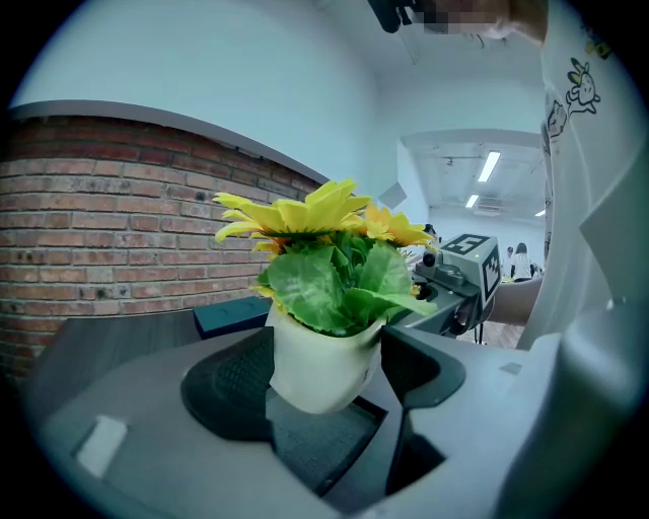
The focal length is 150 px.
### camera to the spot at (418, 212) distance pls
305.5 cm

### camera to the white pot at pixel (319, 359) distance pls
6.8 cm

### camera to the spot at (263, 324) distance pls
44.9 cm

